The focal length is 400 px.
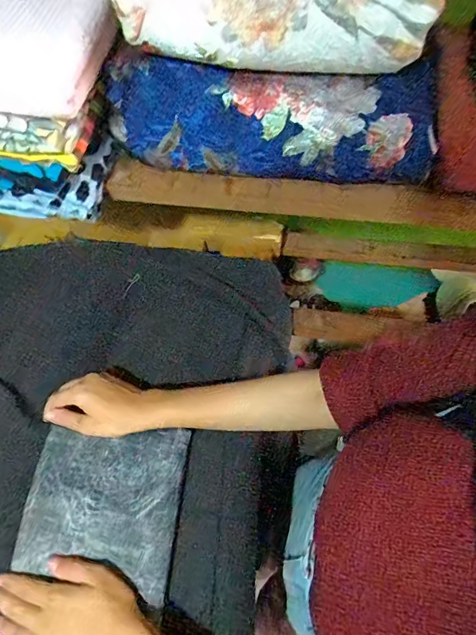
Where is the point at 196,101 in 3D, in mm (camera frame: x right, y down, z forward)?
(-35, -182, 334)

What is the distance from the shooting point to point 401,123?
32.7 centimetres

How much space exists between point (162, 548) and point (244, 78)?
448 mm

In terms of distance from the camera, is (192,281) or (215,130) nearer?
(215,130)

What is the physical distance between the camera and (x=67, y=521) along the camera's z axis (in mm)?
413

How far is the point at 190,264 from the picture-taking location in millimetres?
582

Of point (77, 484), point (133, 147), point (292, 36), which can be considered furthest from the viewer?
point (77, 484)

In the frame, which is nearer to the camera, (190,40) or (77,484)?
(190,40)

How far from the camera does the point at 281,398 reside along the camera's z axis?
0.434 m

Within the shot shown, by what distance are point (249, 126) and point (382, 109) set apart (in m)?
0.110

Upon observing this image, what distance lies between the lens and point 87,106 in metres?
0.369

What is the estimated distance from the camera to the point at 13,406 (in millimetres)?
510

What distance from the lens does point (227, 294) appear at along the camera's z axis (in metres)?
0.584

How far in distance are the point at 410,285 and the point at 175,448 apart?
1.926ft

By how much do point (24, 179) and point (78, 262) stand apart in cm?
25.5

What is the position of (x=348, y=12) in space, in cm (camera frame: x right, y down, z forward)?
(7.6, -21.1, 27.6)

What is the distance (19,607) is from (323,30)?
55.2 centimetres

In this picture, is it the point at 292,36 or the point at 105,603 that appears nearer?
the point at 292,36

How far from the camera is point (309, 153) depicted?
0.345 m

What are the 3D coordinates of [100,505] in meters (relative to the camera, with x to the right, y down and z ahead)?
(-0.145, 0.199, 0.421)

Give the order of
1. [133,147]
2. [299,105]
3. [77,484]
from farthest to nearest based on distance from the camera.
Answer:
[77,484] > [133,147] > [299,105]

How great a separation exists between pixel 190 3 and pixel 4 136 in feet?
0.592

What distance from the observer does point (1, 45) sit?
1.079 feet
